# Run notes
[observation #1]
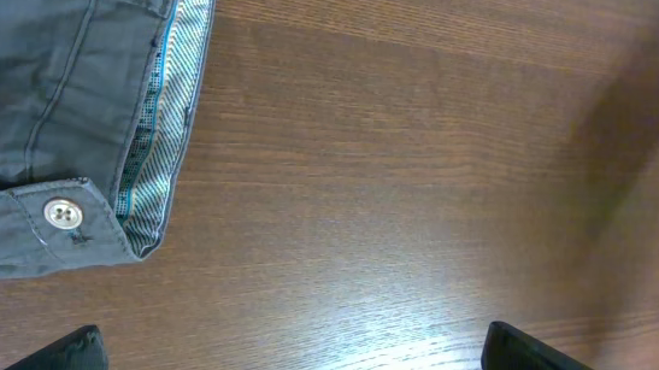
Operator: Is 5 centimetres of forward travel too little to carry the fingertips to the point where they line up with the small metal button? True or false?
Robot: True
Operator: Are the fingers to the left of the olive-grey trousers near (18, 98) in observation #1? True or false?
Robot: False
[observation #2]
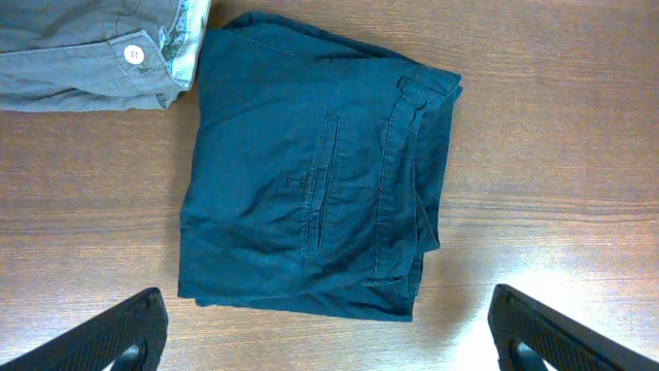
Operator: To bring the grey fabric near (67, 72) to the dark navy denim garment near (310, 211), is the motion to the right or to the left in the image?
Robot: Right
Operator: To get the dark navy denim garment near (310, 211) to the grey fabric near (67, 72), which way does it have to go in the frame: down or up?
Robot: Up
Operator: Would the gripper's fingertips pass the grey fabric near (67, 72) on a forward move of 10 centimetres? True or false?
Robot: False
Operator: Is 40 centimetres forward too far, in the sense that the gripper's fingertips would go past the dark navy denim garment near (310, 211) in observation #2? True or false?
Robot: True
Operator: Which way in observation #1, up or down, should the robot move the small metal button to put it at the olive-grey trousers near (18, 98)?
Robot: Up
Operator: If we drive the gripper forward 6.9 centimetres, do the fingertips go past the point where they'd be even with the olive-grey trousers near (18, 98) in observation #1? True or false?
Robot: False
